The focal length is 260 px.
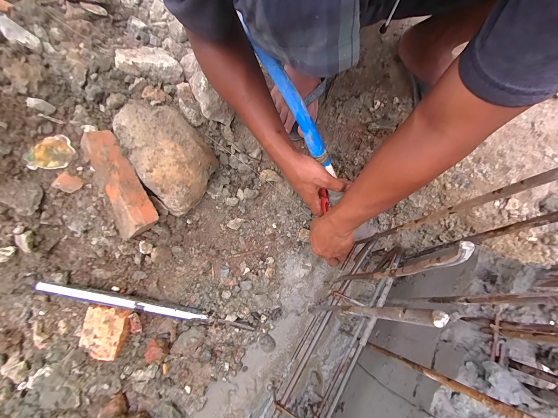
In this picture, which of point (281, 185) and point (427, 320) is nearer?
point (427, 320)

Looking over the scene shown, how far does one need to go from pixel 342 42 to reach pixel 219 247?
17.70 inches

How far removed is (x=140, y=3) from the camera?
62.3 centimetres

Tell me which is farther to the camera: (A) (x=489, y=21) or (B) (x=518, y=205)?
(B) (x=518, y=205)

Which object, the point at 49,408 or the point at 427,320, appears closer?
the point at 427,320

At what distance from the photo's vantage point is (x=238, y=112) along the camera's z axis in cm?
41.5

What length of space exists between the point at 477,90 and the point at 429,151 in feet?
0.24

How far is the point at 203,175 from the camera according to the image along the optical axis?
51.0 cm

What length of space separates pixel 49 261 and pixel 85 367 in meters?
0.22

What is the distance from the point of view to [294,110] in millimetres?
398

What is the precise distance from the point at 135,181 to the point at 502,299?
1.733 feet

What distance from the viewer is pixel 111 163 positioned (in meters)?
0.45

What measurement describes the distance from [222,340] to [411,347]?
357 mm

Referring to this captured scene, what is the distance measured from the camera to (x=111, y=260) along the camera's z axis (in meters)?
0.50

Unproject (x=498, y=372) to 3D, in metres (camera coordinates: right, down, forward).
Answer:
(0.218, 0.163, 0.254)

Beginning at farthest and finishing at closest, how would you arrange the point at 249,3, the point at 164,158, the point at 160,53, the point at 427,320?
the point at 160,53, the point at 164,158, the point at 249,3, the point at 427,320

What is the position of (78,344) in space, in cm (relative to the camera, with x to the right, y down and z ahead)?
(-39.2, 26.5, 50.0)

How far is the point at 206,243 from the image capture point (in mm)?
559

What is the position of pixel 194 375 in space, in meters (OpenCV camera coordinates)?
(-0.175, 0.346, 0.530)

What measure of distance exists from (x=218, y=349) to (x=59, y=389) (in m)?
0.30

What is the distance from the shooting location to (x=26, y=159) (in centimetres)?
41.5

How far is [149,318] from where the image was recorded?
53.3cm

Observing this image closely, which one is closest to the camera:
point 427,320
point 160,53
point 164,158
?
point 427,320
